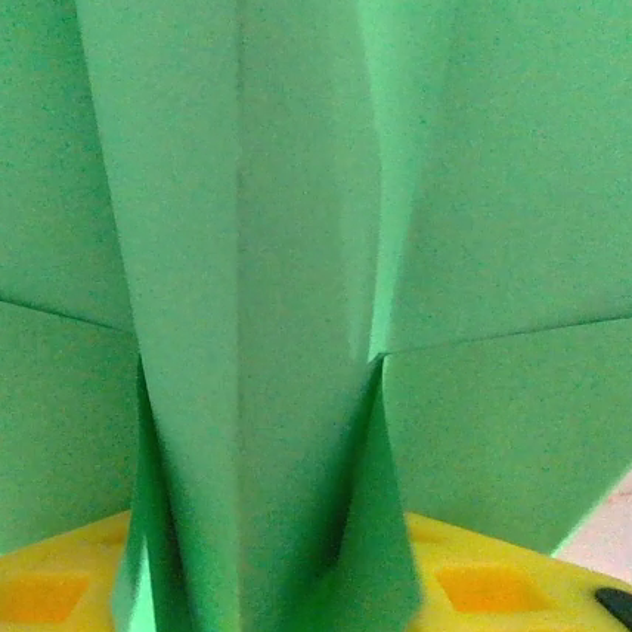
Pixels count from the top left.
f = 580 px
[INFO] vertical aim offset for the green paper at pixel (514, 430), gripper frame: 0.8 in up.
[INFO] the green paper at pixel (514, 430) observed depth: 3.4 in.
[INFO] the green paper at pixel (514, 430) sideways correction: 1.5 in right.
